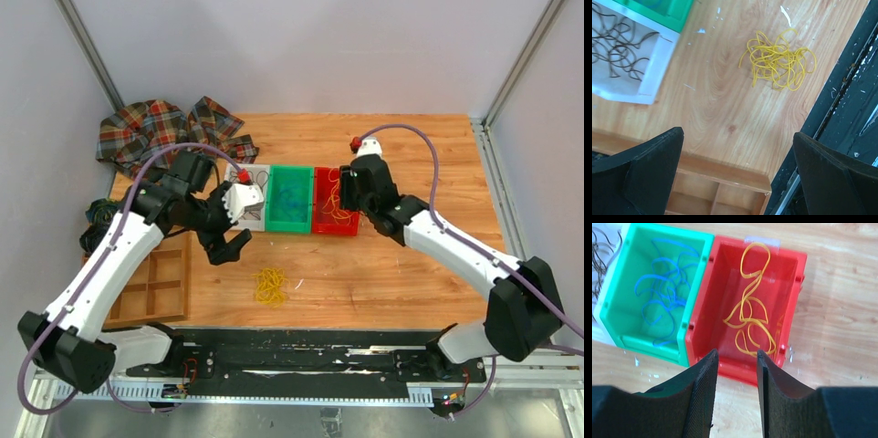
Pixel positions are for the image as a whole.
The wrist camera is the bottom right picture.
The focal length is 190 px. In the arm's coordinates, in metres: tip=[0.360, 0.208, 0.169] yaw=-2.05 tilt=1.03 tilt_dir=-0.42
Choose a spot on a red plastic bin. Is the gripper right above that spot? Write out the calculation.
Red plastic bin: at (795, 290)
Spot straight below the gripper: (751, 357)
Offset right in the picture: about 0.057 m
Offset up in the picture: about 0.078 m
Picture right, in the arm's axes = (cos(yaw), sin(yaw)) = (cos(-2.05), sin(-2.05)) = (-0.461, -0.887)
Picture up, in the arm's axes = (-sin(yaw), cos(yaw)) = (0.887, -0.461)
Move = offset right * picture right + offset up * picture up = 0.057 * (-0.461, -0.887) + 0.078 * (0.887, -0.461) = (0.043, -0.087) m
Goal = tip + move = (0.360, 0.208) + (0.043, -0.087) = (0.403, 0.121) m
Distance to move = sqrt(0.043^2 + (-0.087)^2) = 0.097 m
Lined up (within 0.02 m)? 0.097 >= 0.02, so no
